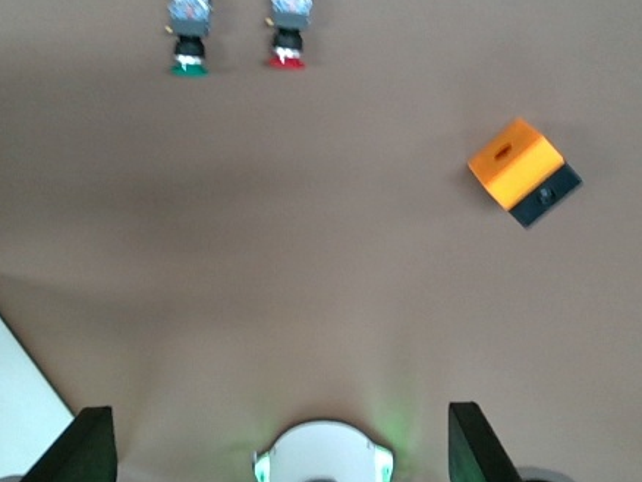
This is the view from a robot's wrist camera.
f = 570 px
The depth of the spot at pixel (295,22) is 52.1 cm.
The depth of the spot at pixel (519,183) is 54.0 cm.
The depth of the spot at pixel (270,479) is 75.7 cm.
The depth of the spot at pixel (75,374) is 73.9 cm.
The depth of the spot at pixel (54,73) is 56.7 cm.
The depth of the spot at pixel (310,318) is 70.2 cm.
